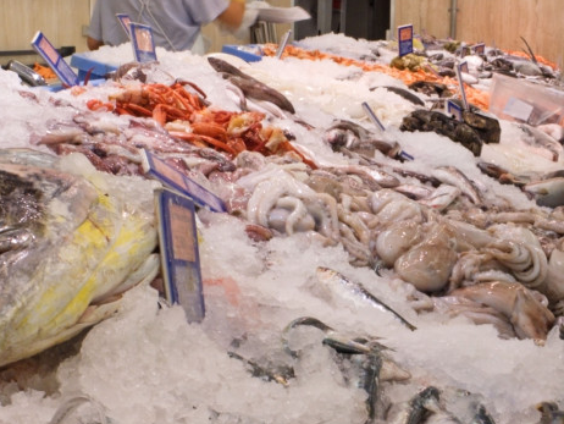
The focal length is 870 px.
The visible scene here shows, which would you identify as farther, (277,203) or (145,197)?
(277,203)

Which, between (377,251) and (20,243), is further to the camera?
(377,251)

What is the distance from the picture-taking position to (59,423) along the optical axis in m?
1.52

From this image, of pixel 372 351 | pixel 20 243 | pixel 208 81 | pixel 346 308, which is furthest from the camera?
pixel 208 81

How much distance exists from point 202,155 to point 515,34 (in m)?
11.8

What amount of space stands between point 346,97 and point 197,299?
4.19 m

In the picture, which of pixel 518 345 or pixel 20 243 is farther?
pixel 518 345

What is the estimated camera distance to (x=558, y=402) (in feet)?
6.84

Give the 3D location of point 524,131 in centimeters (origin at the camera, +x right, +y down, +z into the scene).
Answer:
(172, -57, 638)

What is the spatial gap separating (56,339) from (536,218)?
9.21 ft

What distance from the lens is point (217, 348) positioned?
2120 mm

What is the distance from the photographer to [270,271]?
2.82 metres

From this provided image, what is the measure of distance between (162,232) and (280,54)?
576cm

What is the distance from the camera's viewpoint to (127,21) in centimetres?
547

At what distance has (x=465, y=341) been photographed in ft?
7.93

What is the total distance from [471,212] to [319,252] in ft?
4.15

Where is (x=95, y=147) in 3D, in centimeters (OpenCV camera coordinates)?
(-73, -25, 337)

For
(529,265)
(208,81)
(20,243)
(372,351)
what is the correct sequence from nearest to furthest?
(20,243), (372,351), (529,265), (208,81)

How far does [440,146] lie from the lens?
5226mm

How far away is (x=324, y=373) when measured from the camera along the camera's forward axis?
2012 mm

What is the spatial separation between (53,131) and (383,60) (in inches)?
276

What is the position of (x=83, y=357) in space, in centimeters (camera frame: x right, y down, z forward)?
(-44, 33, 191)

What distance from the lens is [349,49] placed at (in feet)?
34.5
